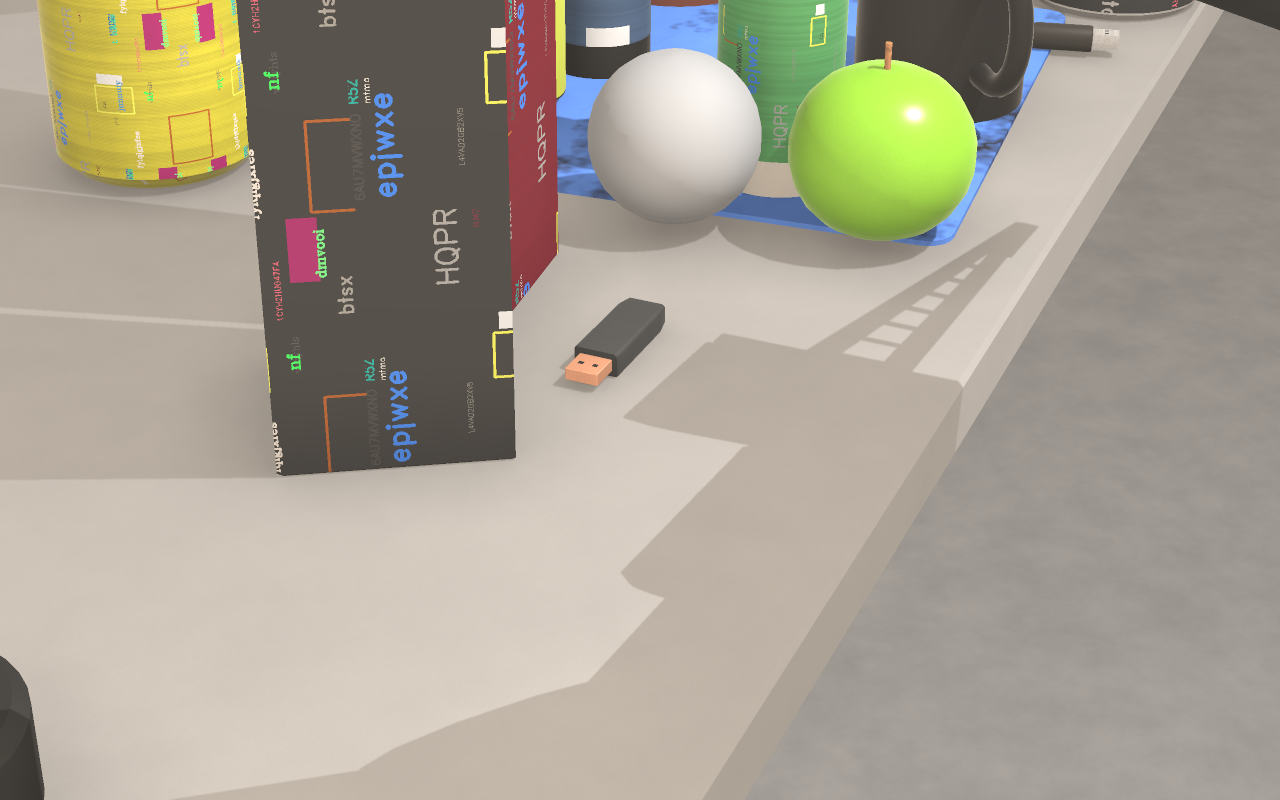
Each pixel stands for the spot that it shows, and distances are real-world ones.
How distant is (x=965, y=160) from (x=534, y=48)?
167 millimetres

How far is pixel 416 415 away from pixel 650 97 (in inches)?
7.33

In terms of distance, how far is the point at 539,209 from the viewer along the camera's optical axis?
0.81m

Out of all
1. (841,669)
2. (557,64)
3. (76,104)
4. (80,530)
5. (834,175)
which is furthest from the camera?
(841,669)

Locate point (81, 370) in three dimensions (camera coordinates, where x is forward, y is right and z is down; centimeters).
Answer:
(76.1, -19.1, -1.0)

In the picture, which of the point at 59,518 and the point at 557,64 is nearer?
the point at 59,518

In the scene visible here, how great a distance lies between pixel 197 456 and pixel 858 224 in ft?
0.87

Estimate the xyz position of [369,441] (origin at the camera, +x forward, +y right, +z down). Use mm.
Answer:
(699, -85, 13)

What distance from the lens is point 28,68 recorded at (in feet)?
3.32

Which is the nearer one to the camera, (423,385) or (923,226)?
(423,385)

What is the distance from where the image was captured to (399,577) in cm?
65.2

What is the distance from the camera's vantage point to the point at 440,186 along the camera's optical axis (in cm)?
66.1

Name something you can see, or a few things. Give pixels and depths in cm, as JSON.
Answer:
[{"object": "plug", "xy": [1073, 37], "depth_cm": 102.5}, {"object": "USB stick", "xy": [616, 341], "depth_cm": 76.2}]

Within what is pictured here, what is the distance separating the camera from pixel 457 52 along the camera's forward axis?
2.106 feet

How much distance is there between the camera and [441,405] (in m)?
0.70

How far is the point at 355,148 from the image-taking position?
651 millimetres

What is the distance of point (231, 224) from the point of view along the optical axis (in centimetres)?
86.5

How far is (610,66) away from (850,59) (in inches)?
4.44
